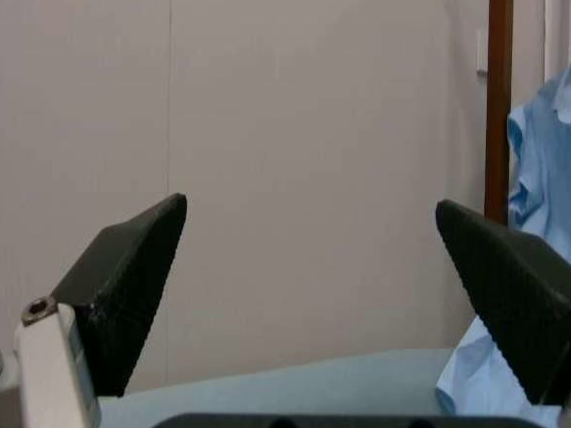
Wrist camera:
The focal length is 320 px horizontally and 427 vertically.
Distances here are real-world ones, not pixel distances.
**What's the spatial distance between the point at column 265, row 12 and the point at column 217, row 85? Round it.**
about 16 centimetres

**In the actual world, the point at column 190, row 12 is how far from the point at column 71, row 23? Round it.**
about 19 centimetres

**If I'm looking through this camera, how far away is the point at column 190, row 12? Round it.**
about 58 centimetres

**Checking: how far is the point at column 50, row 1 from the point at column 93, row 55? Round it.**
about 8 centimetres

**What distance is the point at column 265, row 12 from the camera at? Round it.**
about 64 centimetres

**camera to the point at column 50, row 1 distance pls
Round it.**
about 49 centimetres

